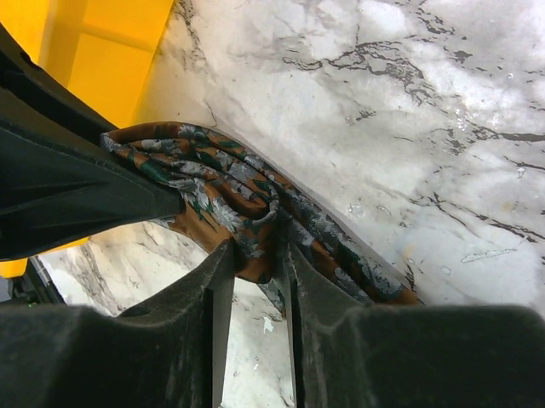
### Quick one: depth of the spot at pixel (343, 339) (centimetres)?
4.0 cm

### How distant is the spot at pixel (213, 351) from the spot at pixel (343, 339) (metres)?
0.060 m

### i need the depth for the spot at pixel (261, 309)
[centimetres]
17.2 cm

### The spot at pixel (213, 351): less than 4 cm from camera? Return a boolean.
false

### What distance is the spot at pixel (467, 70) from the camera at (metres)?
0.106 m

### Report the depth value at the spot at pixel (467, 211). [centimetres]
11.0 cm

